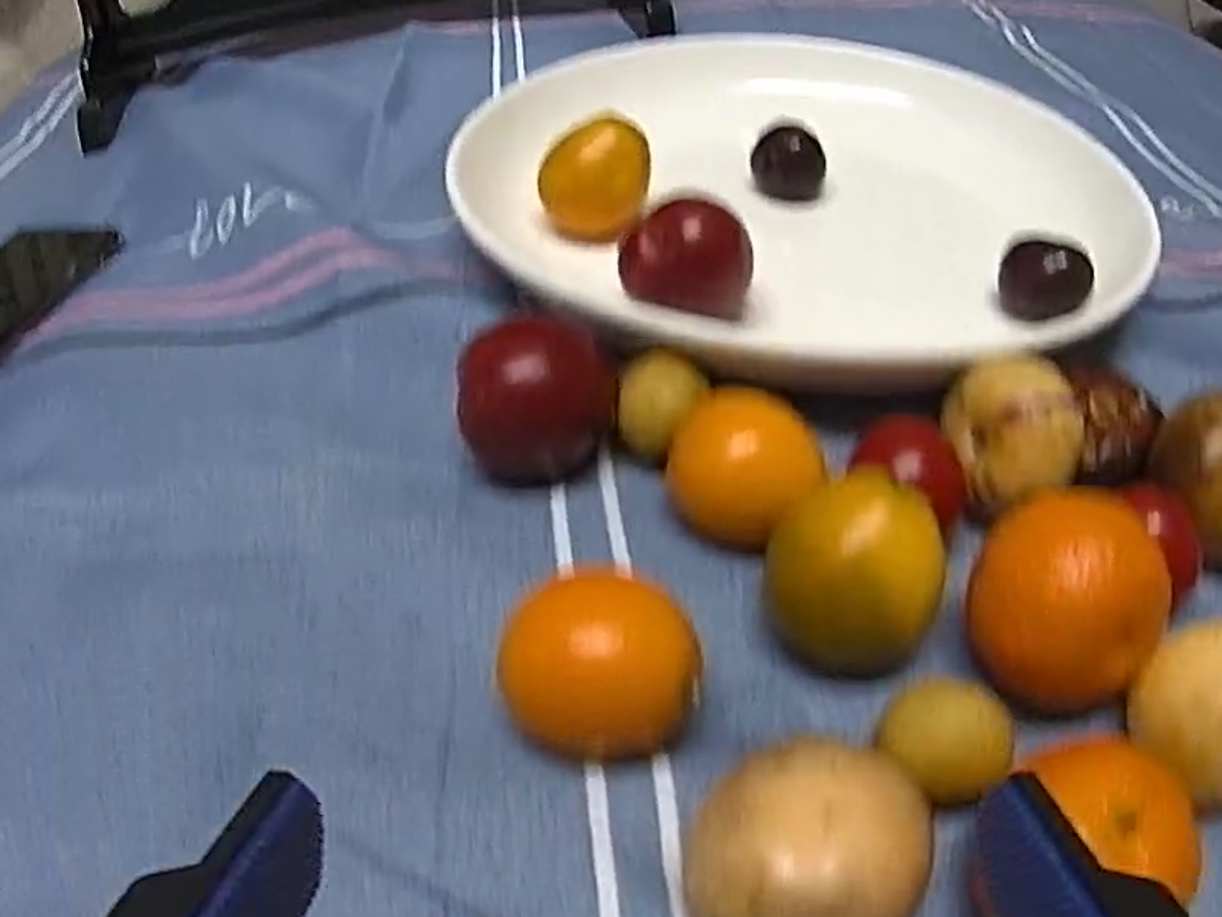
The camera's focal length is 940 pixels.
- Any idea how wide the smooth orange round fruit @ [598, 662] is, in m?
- 0.04 meters
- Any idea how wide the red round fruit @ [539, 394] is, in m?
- 0.04 meters
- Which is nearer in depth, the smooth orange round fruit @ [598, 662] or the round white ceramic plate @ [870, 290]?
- The smooth orange round fruit
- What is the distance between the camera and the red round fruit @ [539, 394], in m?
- 0.22 meters
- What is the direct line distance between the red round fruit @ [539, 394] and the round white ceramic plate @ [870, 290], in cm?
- 13 centimeters
